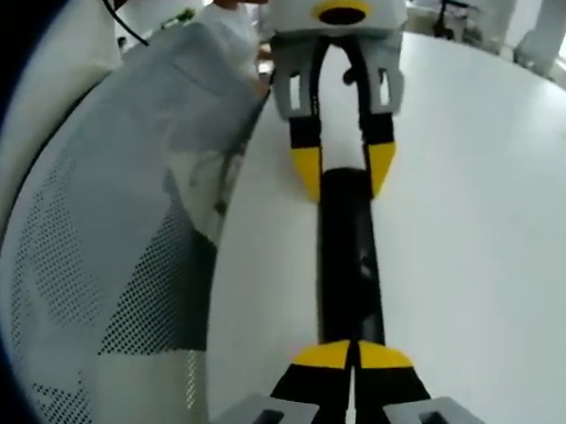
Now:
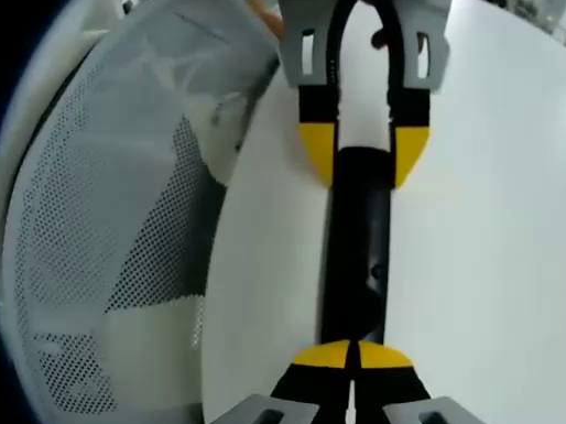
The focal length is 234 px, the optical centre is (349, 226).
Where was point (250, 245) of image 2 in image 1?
[252, 260]
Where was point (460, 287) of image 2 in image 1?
[452, 270]
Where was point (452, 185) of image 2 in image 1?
[424, 188]
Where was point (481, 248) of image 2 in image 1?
[462, 234]
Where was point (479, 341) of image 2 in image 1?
[484, 317]
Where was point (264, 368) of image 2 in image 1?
[277, 380]
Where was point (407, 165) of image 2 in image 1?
[381, 177]
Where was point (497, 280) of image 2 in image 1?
[484, 259]
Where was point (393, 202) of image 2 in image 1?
[373, 211]
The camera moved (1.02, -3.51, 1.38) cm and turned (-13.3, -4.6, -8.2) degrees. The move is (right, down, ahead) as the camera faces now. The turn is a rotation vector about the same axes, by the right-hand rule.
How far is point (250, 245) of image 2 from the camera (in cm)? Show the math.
In image 1: (252, 260)
Lens distortion: too large to triangulate
Depth by eye: about 15.2 cm
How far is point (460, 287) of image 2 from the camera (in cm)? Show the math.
In image 1: (452, 270)
Lens distortion: too large to triangulate
Depth by eye: about 14.6 cm
